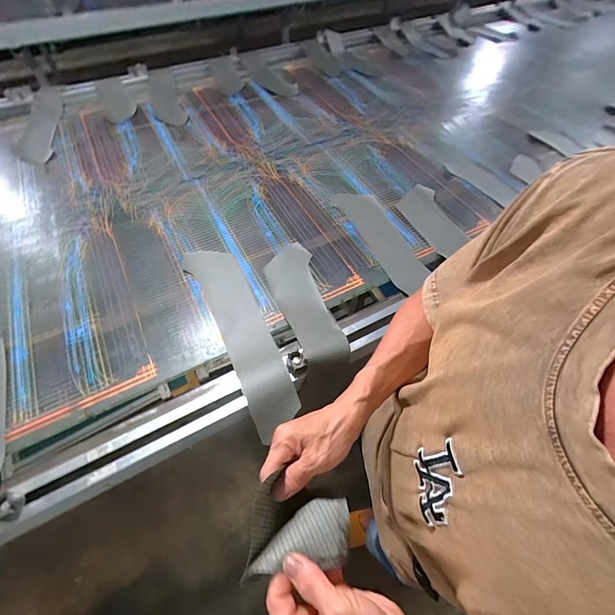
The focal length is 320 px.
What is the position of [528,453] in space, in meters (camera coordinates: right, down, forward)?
(0.132, 0.087, 0.193)

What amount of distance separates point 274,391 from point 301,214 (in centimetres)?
46.2

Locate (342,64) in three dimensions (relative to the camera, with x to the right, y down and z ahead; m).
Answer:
(0.135, -0.947, 1.262)

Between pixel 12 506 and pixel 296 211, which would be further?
pixel 296 211

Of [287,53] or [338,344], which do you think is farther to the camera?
[287,53]

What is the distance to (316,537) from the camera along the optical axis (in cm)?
30.2

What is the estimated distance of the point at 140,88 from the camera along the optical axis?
115.0 cm

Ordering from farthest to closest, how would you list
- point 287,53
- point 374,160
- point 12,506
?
point 287,53 > point 374,160 > point 12,506

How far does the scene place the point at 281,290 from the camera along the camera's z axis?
0.685m

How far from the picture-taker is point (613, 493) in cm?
15.4

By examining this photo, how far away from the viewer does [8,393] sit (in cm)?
55.0

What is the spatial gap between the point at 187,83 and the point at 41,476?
1278 millimetres

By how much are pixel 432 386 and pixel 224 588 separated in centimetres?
110.2

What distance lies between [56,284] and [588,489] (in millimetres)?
856

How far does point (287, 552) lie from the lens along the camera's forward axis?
0.289 m

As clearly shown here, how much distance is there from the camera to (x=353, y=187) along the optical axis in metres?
0.858

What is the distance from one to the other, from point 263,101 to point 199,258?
738mm

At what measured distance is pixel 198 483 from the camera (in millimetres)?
1099

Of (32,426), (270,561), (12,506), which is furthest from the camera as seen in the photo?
(32,426)

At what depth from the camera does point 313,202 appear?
0.836 metres

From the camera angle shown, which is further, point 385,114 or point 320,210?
point 385,114

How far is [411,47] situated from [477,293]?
4.726 feet

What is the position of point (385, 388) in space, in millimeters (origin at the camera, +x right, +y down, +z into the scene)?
(89, 93, 373)
